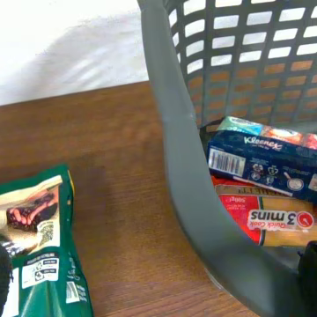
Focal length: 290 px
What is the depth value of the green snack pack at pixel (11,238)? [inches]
12.6 inches
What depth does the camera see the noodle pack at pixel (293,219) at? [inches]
12.8 inches
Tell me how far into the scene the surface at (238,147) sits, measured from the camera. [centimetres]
34.1 centimetres
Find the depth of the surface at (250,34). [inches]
12.6 inches
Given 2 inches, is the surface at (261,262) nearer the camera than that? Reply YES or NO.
NO
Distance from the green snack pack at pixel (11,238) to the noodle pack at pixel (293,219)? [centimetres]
32.0 centimetres
